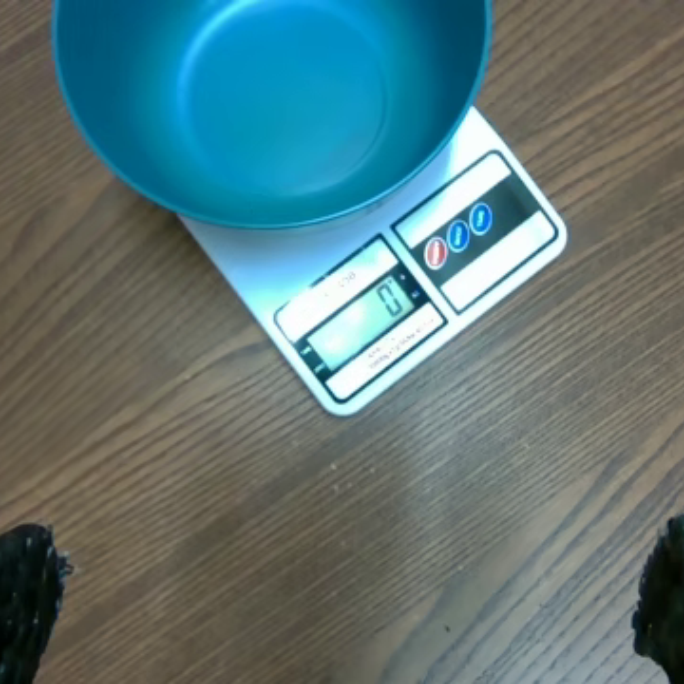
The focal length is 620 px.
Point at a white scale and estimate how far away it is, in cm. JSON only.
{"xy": [365, 285], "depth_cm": 30.3}
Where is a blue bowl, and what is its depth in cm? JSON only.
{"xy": [265, 107], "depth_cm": 29.8}
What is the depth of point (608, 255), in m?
0.325
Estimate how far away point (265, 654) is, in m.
0.300
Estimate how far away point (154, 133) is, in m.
0.278
